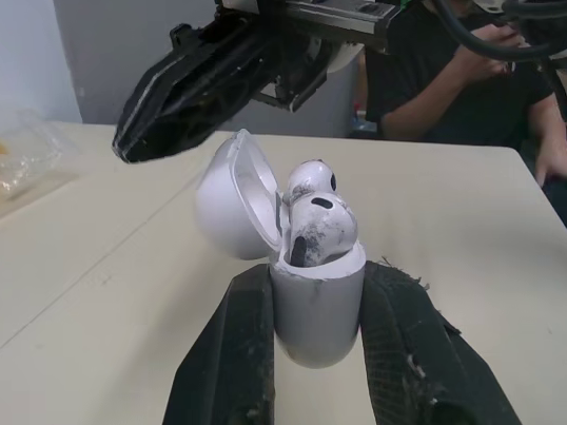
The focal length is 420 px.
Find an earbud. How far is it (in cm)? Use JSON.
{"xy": [323, 224], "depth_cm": 8.7}
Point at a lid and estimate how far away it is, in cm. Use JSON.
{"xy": [236, 193], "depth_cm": 8.2}
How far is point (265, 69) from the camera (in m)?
0.155
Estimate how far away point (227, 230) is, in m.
0.084
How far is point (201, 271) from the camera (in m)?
0.334
